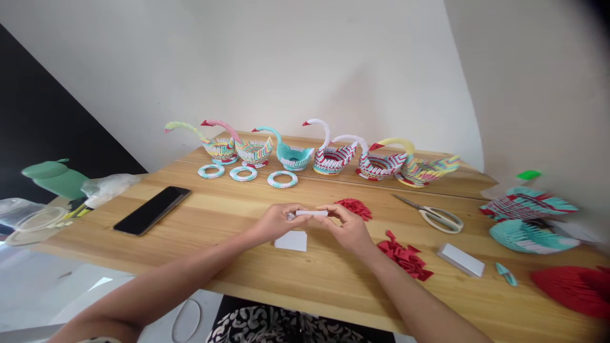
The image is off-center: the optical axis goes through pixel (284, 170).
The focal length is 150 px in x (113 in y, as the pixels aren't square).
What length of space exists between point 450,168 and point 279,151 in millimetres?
531

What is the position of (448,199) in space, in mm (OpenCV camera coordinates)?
(501, 117, 456)

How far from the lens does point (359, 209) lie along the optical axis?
39.8 centimetres

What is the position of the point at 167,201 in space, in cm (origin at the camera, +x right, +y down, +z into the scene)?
(-40.8, 14.4, 52.1)

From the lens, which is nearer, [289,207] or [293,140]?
[289,207]

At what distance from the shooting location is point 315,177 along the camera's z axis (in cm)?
54.1

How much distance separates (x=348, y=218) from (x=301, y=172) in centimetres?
35.1

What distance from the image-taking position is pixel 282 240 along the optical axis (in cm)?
31.1

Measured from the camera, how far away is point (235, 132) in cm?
49.4

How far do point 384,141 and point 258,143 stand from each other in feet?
1.41

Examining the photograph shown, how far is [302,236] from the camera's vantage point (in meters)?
0.32

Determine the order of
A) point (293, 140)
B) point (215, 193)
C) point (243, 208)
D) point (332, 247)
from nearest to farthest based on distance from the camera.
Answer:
point (332, 247), point (243, 208), point (215, 193), point (293, 140)

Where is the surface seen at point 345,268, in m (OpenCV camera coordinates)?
(0.116, 0.249, 0.288)

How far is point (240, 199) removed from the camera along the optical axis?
1.373 feet

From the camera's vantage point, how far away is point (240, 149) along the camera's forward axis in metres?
0.52

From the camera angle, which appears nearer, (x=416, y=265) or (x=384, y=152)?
(x=416, y=265)

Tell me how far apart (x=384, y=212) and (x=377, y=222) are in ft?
0.17

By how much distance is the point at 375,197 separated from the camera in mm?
453

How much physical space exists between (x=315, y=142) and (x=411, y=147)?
1.268 ft

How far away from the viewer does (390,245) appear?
0.32 metres

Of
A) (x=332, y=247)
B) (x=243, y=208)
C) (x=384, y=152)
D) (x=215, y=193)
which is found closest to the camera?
(x=332, y=247)

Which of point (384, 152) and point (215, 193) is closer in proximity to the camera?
point (215, 193)

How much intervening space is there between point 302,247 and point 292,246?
19 mm
